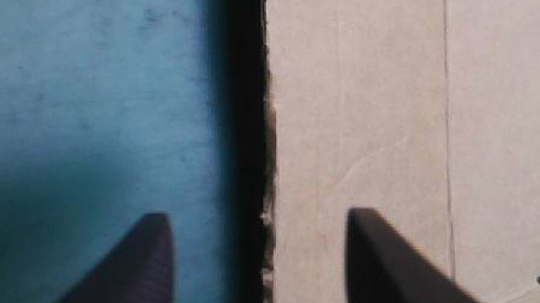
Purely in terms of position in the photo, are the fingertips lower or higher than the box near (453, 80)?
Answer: Lower.
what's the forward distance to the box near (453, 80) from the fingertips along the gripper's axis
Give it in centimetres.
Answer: 14 centimetres.
